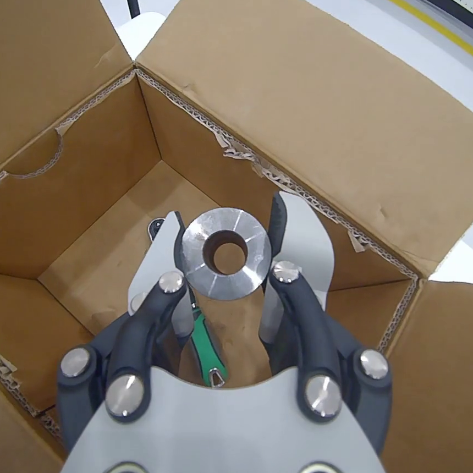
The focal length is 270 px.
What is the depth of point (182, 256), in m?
0.109
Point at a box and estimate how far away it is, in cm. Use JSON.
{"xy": [39, 150], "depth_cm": 21.4}
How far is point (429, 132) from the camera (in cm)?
19.7
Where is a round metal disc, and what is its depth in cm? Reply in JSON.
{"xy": [215, 227], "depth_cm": 11.4}
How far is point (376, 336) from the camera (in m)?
0.202
